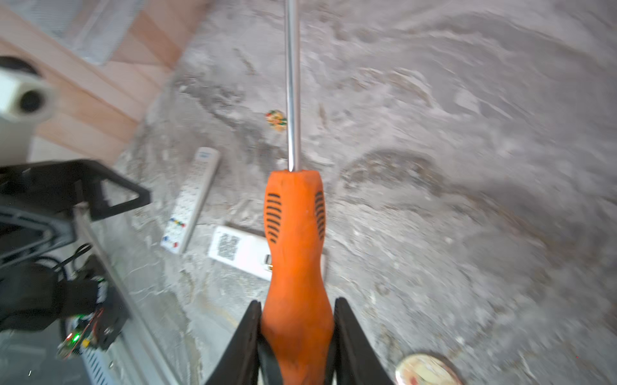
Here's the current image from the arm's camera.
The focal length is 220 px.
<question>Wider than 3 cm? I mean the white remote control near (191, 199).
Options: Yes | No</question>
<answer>Yes</answer>
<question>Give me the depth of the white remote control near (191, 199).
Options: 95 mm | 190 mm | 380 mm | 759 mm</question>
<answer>380 mm</answer>
